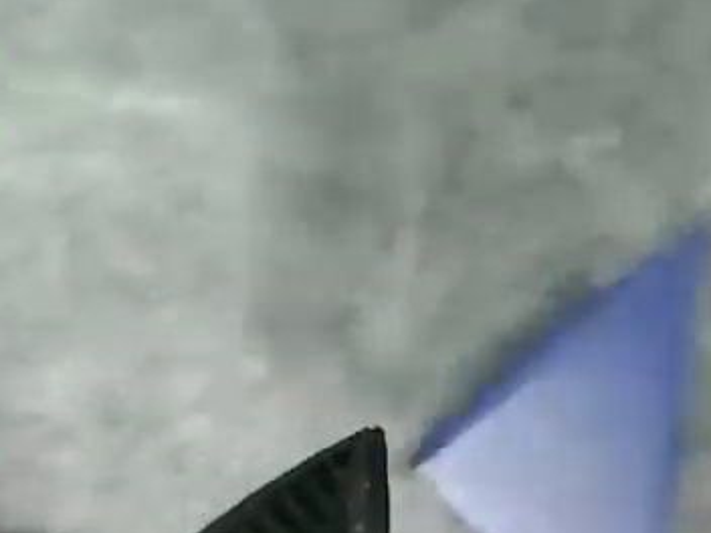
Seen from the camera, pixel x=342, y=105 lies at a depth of 0.12 m.
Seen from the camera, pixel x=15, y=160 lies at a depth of 0.13 m.
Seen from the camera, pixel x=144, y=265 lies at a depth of 0.13 m.
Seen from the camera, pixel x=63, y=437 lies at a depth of 0.14 m.
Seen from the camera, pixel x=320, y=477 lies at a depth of 0.12 m.
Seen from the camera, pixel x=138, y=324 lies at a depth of 0.13 m.
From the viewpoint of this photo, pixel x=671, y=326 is 0.12 m away.
